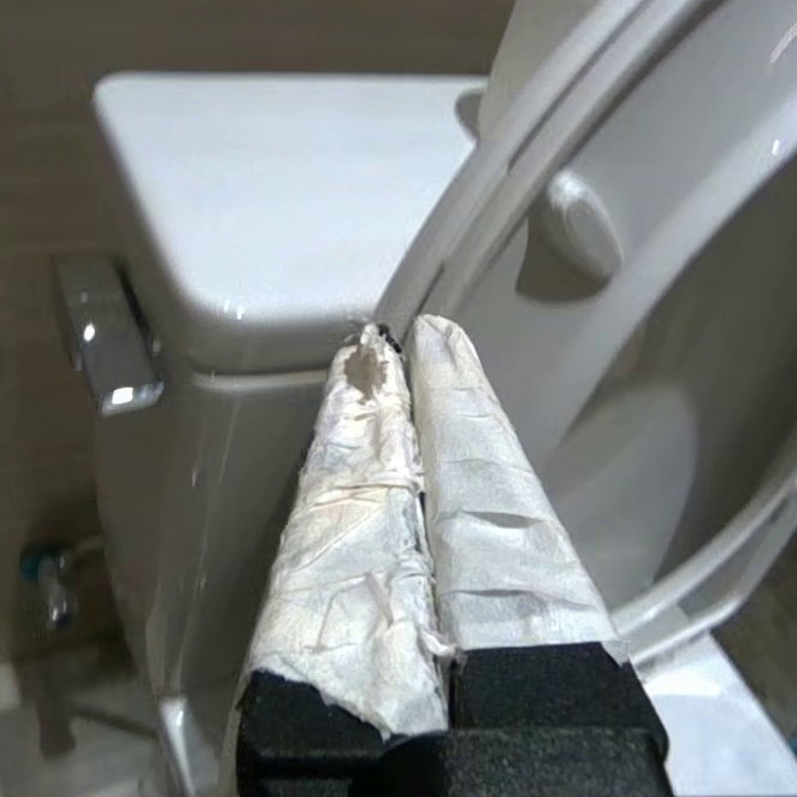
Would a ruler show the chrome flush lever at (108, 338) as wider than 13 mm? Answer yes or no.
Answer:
yes
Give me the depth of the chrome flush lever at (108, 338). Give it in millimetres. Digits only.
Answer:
293
